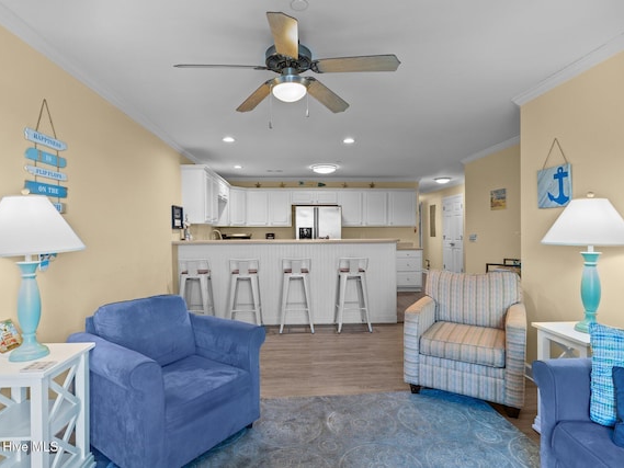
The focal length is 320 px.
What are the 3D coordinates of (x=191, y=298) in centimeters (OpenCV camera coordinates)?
(-168, 90, 449)

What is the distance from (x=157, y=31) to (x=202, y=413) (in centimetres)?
219

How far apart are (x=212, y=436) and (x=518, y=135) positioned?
4519mm

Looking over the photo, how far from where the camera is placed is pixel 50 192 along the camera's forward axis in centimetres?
209

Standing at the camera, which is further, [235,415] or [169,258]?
[169,258]

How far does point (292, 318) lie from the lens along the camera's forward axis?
4521 millimetres

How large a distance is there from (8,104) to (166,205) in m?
2.29

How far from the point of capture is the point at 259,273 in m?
4.47

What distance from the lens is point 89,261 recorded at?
2485mm

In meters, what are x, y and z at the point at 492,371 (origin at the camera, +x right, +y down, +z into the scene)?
(1.24, 0.94, 2.24)

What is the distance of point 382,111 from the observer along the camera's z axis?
3.24m

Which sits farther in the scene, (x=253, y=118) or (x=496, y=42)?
(x=253, y=118)

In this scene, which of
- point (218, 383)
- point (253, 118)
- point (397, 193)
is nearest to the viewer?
point (218, 383)

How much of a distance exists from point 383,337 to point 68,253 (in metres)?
3.32

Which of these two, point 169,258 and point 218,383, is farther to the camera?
point 169,258

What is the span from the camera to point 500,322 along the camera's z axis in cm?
265

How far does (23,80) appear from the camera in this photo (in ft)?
6.24

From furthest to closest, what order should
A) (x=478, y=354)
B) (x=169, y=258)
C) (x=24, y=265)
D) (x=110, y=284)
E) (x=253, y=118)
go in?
(x=169, y=258), (x=253, y=118), (x=110, y=284), (x=478, y=354), (x=24, y=265)

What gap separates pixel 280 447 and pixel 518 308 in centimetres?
200

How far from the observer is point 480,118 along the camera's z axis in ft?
11.4

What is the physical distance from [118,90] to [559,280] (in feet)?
12.8

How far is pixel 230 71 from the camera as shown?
2.40 m

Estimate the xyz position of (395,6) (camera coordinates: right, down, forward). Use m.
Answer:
(0.44, -1.20, 1.72)
